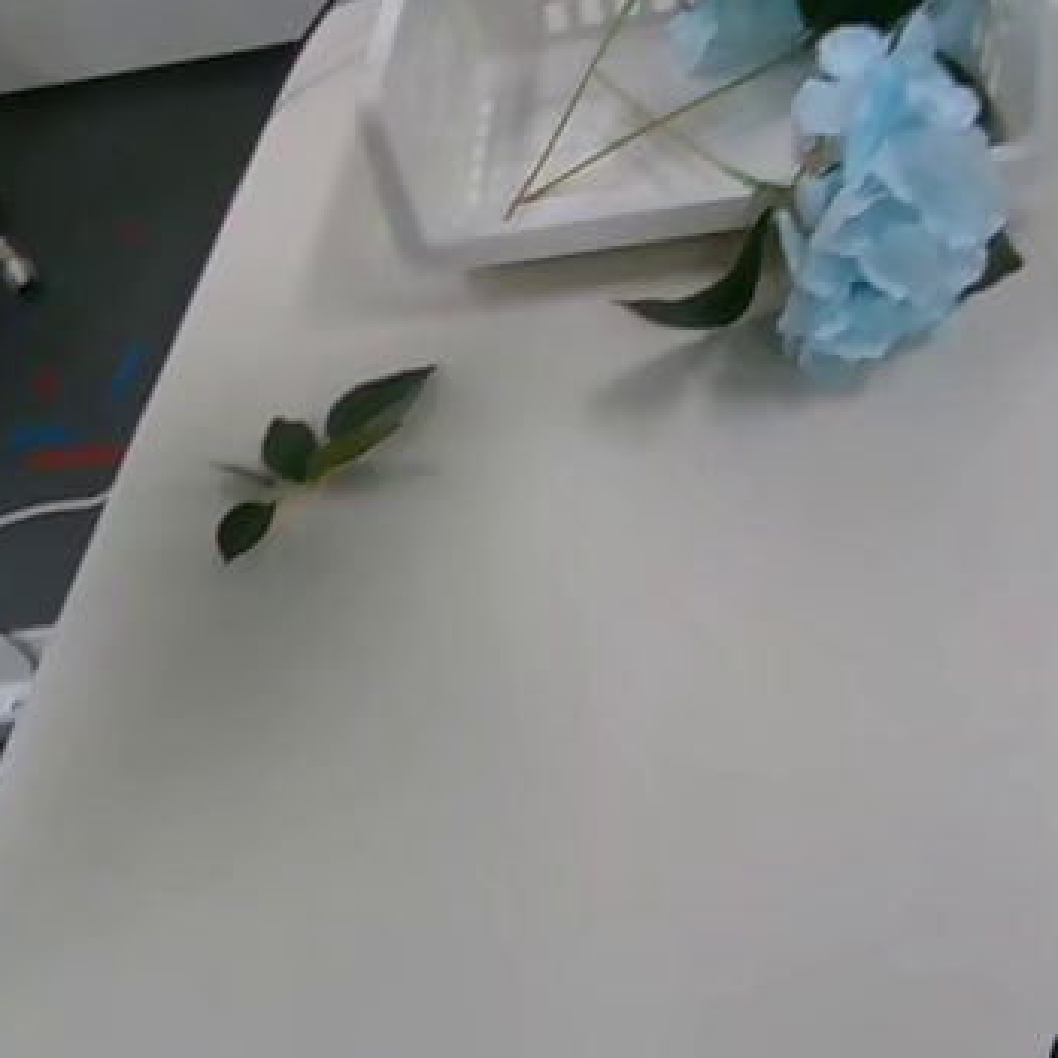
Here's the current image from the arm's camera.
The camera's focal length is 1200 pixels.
(1) Okay, and how long is the bloom at (x=910, y=204)?
Options: 144 millimetres | 237 millimetres
Solution: 144 millimetres
(2) I'd like to know the width of the bloom at (x=910, y=204).
Options: 60 millimetres | 94 millimetres | 237 millimetres | 150 millimetres
Solution: 94 millimetres
(3) Need depth of the bloom at (x=910, y=204) from the camera.
Options: 370 millimetres | 255 millimetres | 536 millimetres
Solution: 536 millimetres
